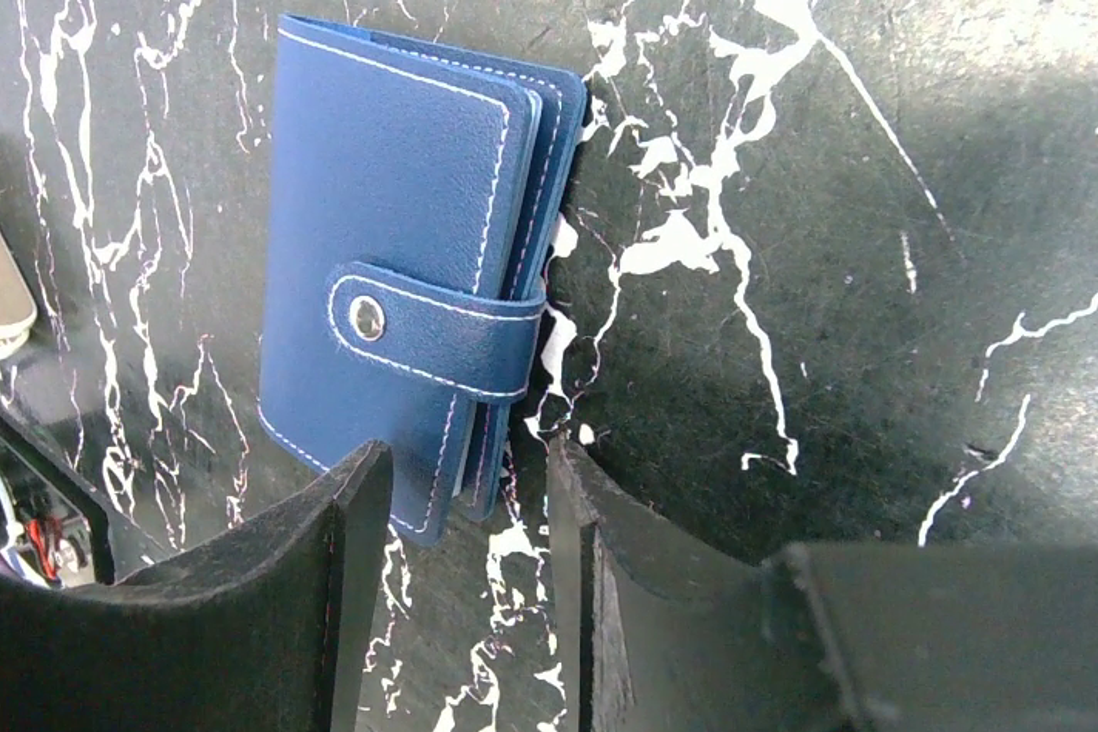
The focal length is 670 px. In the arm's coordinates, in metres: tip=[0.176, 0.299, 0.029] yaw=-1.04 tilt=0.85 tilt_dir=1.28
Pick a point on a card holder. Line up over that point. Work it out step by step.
Card holder: pixel (424, 130)
Spot straight below the gripper: (465, 455)
Error right in the picture ≈ -0.002 m
Error up in the picture ≈ 0.068 m
Picture right, in the arm's axes = (cos(yaw), sin(yaw)) = (cos(-1.04), sin(-1.04)) = (0.506, -0.862)
Picture up, in the arm's axes = (-sin(yaw), cos(yaw)) = (0.862, 0.506)
Move = error right · picture right + error up · picture up = -0.002 · (0.506, -0.862) + 0.068 · (0.862, 0.506) = (0.058, 0.036) m
Target = tip + move = (0.176, 0.299) + (0.058, 0.036) = (0.234, 0.335) m
Distance to move = √(0.058² + 0.036²) = 0.068 m
Lined up to begin with (within 0.02 m)? 0.068 ≥ 0.02, so no
